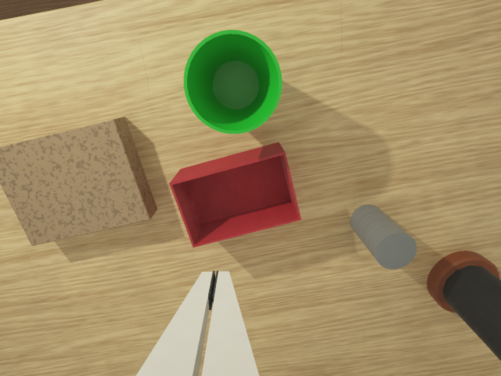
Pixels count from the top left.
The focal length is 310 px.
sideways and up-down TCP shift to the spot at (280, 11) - right 5 cm, up 18 cm
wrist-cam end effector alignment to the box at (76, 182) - left 17 cm, up 0 cm
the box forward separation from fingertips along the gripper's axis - 18 cm
